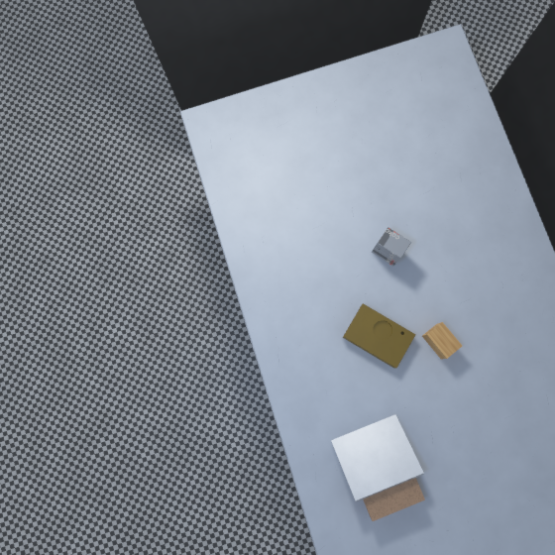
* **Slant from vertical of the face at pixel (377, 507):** 90 deg
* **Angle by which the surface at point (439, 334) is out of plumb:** 89 deg
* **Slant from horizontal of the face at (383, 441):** 24 deg
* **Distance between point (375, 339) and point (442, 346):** 4 inches
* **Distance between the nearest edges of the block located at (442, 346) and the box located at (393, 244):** 5 inches
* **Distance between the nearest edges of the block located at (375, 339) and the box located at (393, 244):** 4 inches
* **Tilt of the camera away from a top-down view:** 9 deg
